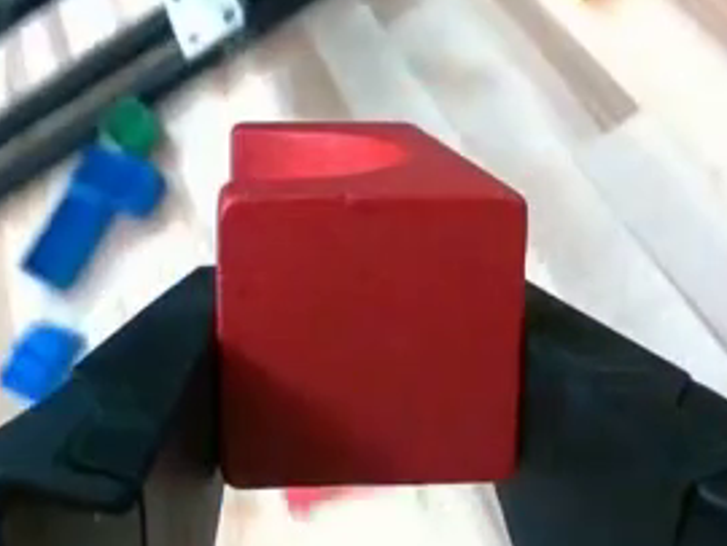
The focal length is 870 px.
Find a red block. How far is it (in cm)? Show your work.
Location: (372, 321)
Endpoints: (216, 306), (523, 306)
Apparent size = 523 − 216 = 307 px
Actual size ≈ 2.9 cm
Distance = focal length × actual size ÷ apparent size = 870 × 2.9 ÷ 307 = 8.2 cm
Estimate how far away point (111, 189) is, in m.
0.57
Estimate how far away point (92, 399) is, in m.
0.07
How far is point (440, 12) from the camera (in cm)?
55.2
